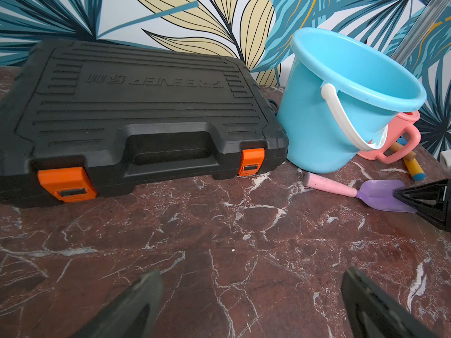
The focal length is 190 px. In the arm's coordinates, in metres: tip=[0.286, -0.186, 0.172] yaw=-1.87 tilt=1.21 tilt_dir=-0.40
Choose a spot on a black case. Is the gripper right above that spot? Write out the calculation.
Black case: pixel (142, 115)
Spot straight below the gripper: (211, 315)
Offset right in the image ≈ -0.132 m
Offset up in the image ≈ 0.198 m
Image right, in the arm's axes = (cos(yaw), sin(yaw)) = (cos(-1.87), sin(-1.87)) = (-0.295, -0.956)
Image up, in the arm's axes = (-sin(yaw), cos(yaw)) = (0.956, -0.295)
Move = offset right × image right + offset up × image up = -0.132 × (-0.295, -0.956) + 0.198 × (0.956, -0.295) = (0.228, 0.068) m
New position = tip + move = (0.286, -0.186) + (0.228, 0.068) = (0.514, -0.118) m
Length of the move = √(0.228² + 0.068²) = 0.238 m
Lined up (within 0.02 m)? 0.238 ≥ 0.02, so no
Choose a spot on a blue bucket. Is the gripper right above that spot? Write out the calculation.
Blue bucket: pixel (348, 88)
Spot straight below the gripper: (211, 315)
Offset right in the image ≈ 0.113 m
Offset up in the image ≈ 0.193 m
Image right, in the arm's axes = (cos(yaw), sin(yaw)) = (cos(-1.87), sin(-1.87)) = (-0.295, -0.956)
Image up, in the arm's axes = (-sin(yaw), cos(yaw)) = (0.956, -0.295)
Move = offset right × image right + offset up × image up = 0.113 × (-0.295, -0.956) + 0.193 × (0.956, -0.295) = (0.151, -0.165) m
New position = tip + move = (0.286, -0.186) + (0.151, -0.165) = (0.437, -0.351) m
Length of the move = √(0.151² + (-0.165)²) = 0.224 m
Lined up (within 0.02 m)? 0.224 ≥ 0.02, so no
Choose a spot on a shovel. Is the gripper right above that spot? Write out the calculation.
Shovel: pixel (375, 193)
Spot straight below the gripper: (211, 315)
Offset right in the image ≈ 0.287 m
Offset up in the image ≈ 0.188 m
Image right, in the arm's axes = (cos(yaw), sin(yaw)) = (cos(-1.87), sin(-1.87)) = (-0.295, -0.956)
Image up, in the arm's axes = (-sin(yaw), cos(yaw)) = (0.956, -0.295)
Move = offset right × image right + offset up × image up = 0.287 × (-0.295, -0.956) + 0.188 × (0.956, -0.295) = (0.095, -0.330) m
New position = tip + move = (0.286, -0.186) + (0.095, -0.330) = (0.381, -0.516) m
Length of the move = √(0.095² + (-0.330)²) = 0.343 m
Lined up (within 0.02 m)? 0.343 ≥ 0.02, so no
